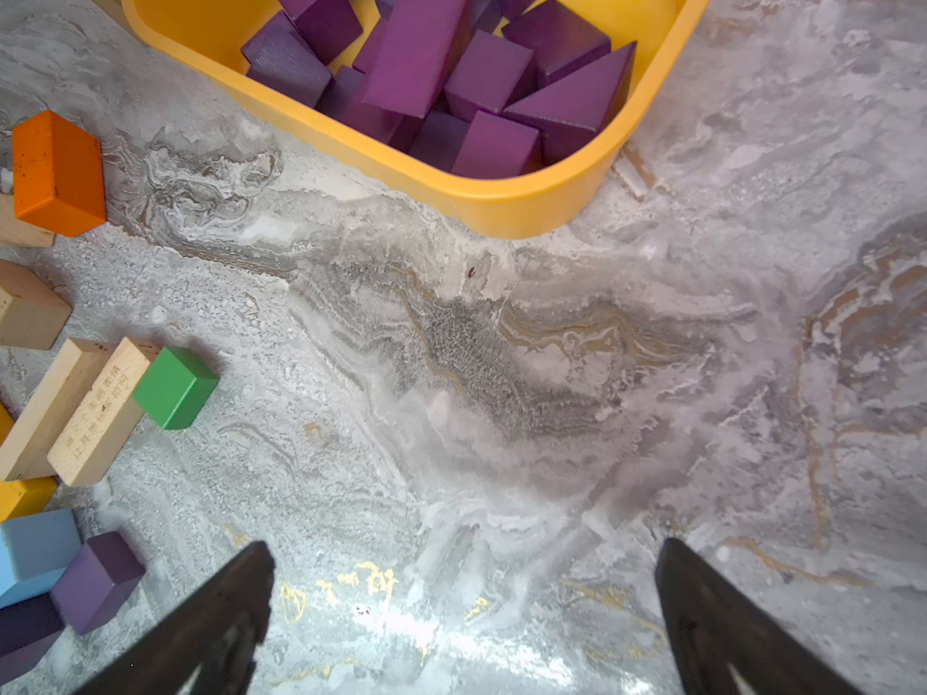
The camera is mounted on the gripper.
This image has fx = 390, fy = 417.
**Which side of the photo, bottom or top, should a crop start from so that the orange block seen at (58, 175) disappears before the light-blue block seen at (21, 560)?
A: bottom
B: top**
B

**From the viewpoint of someone standing in front of the camera but facing toward the lens, on which side, left or right, does the green cube seen at (174, 388) sit relative to the light-blue block seen at (21, 560)?
A: right
B: left**
B

**Which word wrongly describes where the green cube seen at (174, 388) is relative to the light-blue block seen at (21, 560), left or right?
A: right
B: left**
B

